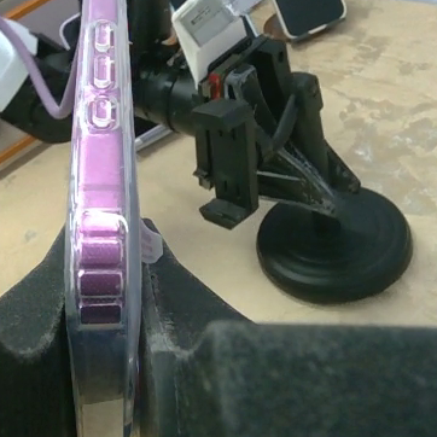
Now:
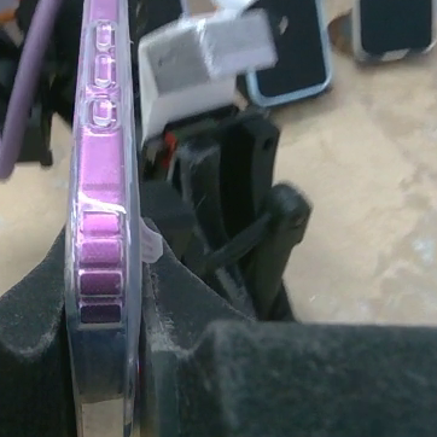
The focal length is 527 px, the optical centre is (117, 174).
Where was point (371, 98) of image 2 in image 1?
[307, 63]
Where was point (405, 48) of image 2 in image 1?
[322, 24]
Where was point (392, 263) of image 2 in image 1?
hidden
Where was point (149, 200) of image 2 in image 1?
hidden
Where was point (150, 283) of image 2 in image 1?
on the gripper
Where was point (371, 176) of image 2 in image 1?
hidden
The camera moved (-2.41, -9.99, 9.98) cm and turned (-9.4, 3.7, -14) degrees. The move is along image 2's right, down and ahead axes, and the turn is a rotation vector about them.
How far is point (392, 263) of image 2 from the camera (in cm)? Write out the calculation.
In image 1: hidden, so can't triangulate
Depth by eye ≈ 37.5 cm
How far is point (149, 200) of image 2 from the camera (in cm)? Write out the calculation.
In image 1: hidden, so can't triangulate
Depth by eye ≈ 22.2 cm
